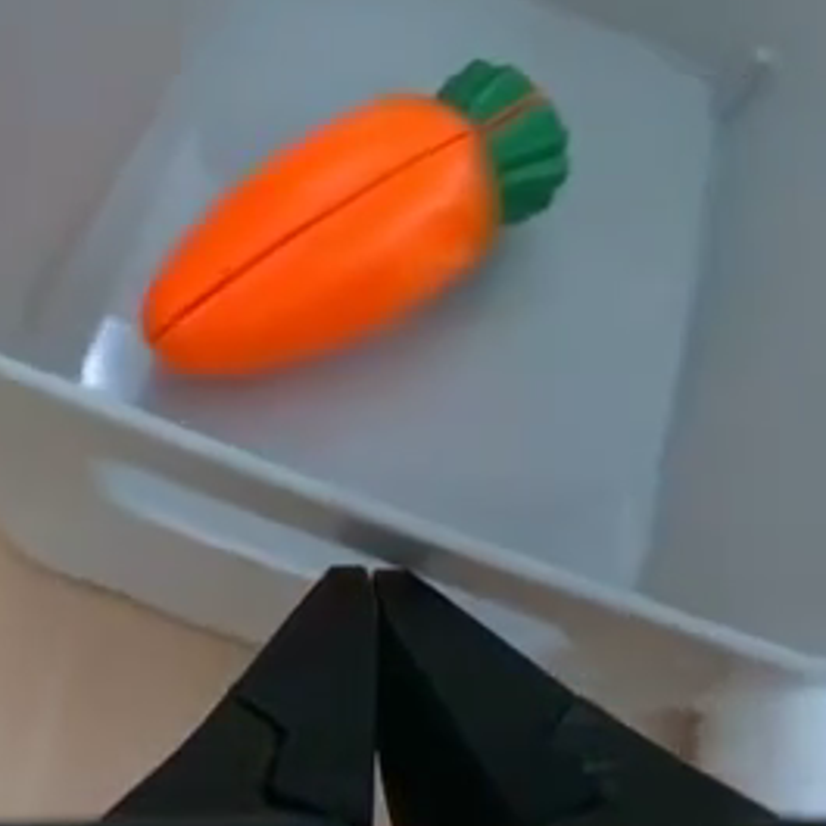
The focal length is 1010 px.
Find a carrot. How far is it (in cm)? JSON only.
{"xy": [338, 238], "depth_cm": 17.3}
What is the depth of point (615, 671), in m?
0.119
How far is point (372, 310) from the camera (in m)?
0.180
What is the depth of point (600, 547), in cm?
18.6
